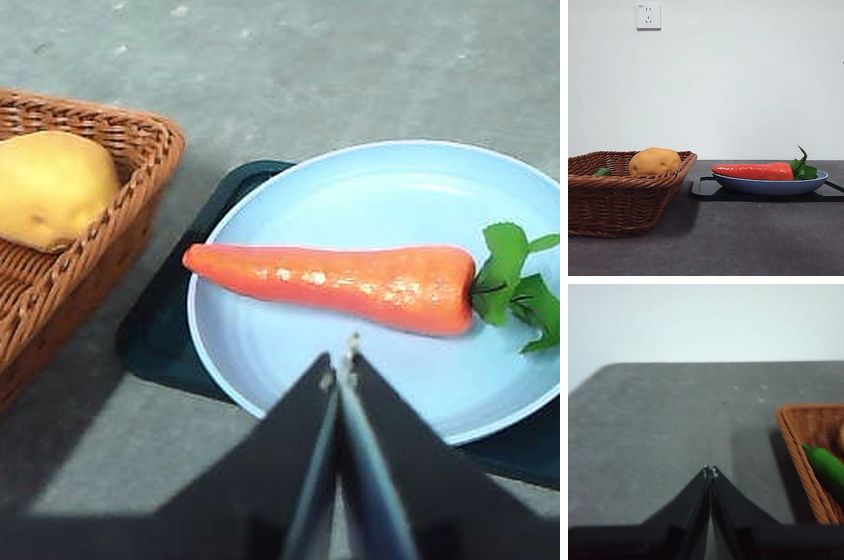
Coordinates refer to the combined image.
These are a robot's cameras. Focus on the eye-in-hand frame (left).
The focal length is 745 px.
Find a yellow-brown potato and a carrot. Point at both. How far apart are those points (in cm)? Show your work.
Yellow-brown potato: pixel (45, 186), depth ≈ 38.6 cm
Carrot: pixel (335, 284), depth ≈ 34.3 cm
Offset in the image plane ≈ 15.7 cm
Depth offset = 38.6 - 34.3 = 4.3 cm
Total distance = sqrt(offset in the image plane^2 + depth offset^2) = sqrt(15.7^2 + 4.3^2) = 16.3 cm
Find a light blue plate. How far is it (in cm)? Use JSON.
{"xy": [275, 343], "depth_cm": 36.4}
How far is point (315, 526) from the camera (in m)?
0.096
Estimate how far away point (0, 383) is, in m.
0.329
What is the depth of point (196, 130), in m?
0.524
